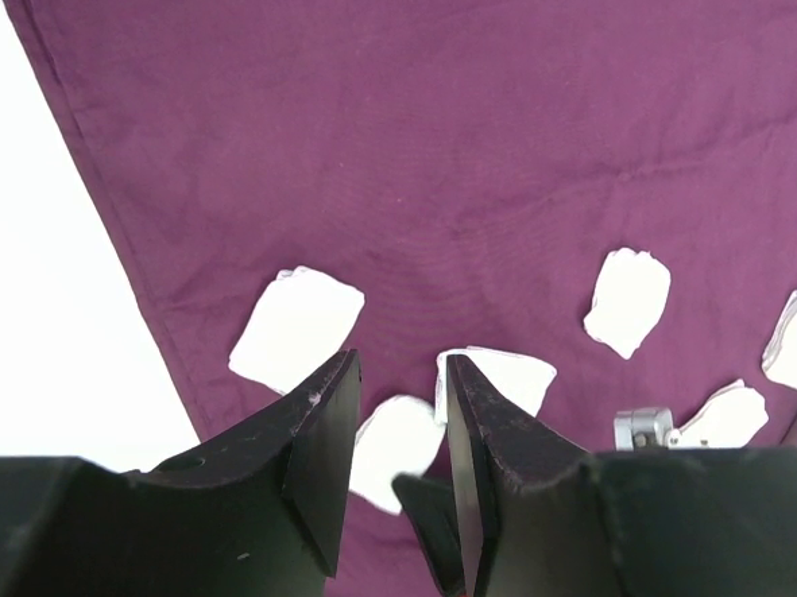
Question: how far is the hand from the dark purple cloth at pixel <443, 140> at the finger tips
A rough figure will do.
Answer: 204 mm

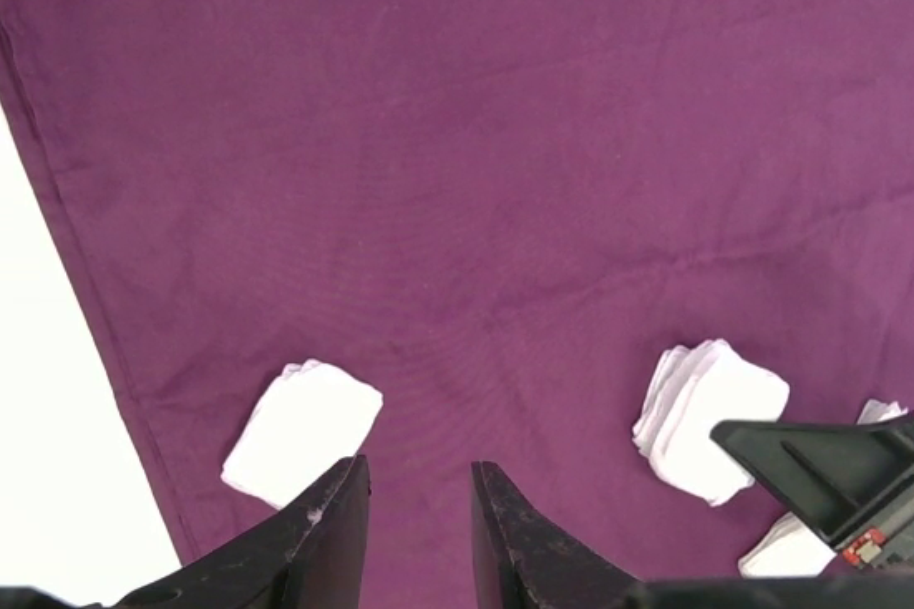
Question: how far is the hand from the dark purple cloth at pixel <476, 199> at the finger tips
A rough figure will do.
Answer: 222 mm

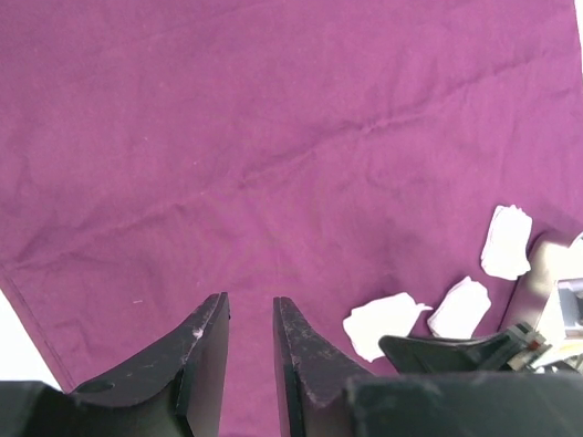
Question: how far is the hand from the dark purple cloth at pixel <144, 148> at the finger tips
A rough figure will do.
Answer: 210 mm

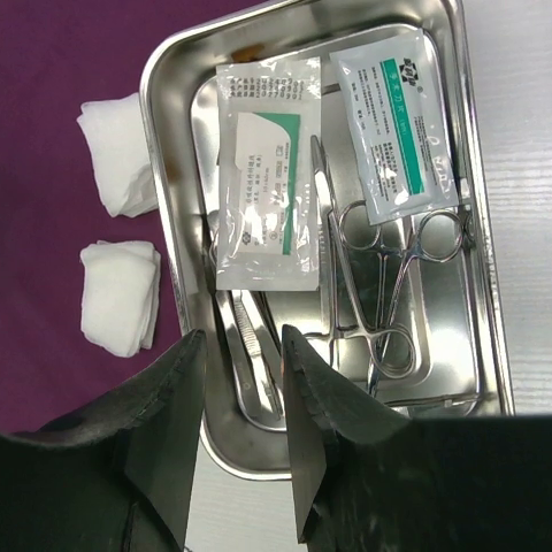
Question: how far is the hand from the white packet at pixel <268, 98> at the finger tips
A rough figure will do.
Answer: 159 mm

